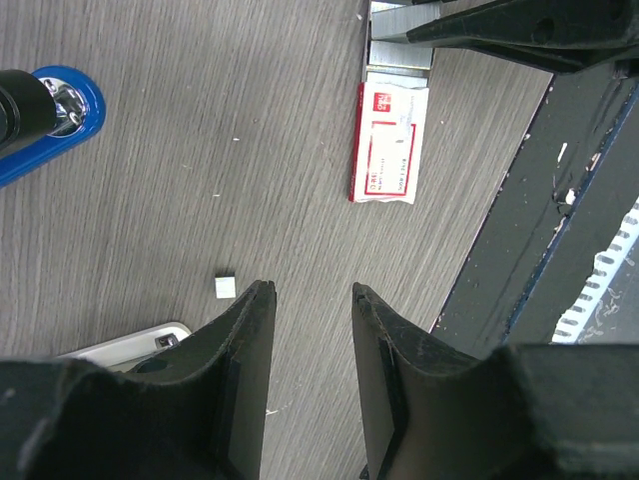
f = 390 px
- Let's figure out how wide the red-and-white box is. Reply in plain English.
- The red-and-white box is approximately 0.040 metres in width.
